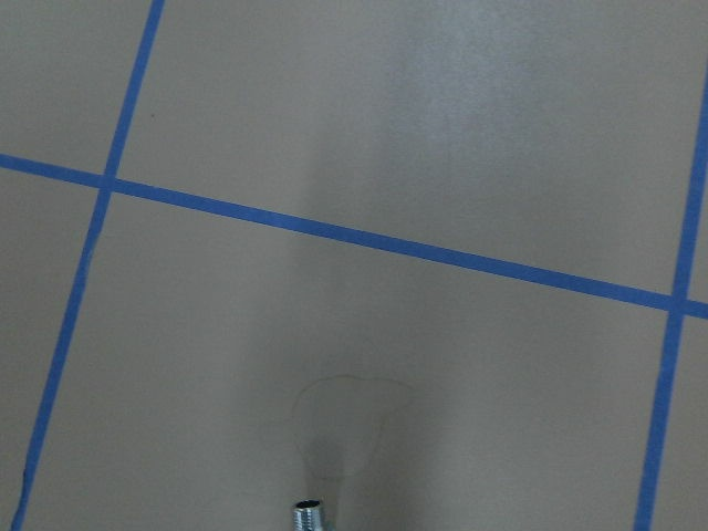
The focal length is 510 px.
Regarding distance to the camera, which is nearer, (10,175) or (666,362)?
(666,362)

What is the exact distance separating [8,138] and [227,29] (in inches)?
7.36

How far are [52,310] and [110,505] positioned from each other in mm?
143

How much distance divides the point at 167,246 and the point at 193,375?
9.4cm

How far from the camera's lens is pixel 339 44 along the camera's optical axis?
372 mm

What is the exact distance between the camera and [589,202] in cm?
34.3

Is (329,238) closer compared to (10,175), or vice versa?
(329,238)

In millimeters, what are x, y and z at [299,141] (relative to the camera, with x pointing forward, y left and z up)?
(367, 39, 88)

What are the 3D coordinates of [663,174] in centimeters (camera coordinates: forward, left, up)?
(34.1, -20.7, 6.0)

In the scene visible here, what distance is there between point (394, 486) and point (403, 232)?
169mm

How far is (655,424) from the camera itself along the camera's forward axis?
1.064 feet

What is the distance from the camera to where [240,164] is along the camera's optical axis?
369mm

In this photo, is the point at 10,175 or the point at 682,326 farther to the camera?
the point at 10,175

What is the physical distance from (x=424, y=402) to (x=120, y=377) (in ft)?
0.699

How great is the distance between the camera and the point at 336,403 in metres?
0.344

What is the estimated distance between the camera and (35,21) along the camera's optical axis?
1.298 ft

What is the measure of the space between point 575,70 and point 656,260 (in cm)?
14.1

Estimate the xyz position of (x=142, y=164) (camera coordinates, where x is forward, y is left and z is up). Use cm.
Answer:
(37.6, 15.6, 7.3)

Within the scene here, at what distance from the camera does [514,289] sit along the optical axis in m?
0.342

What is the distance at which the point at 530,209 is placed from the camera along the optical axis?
34.6cm

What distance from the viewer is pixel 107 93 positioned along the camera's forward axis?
1.260 ft
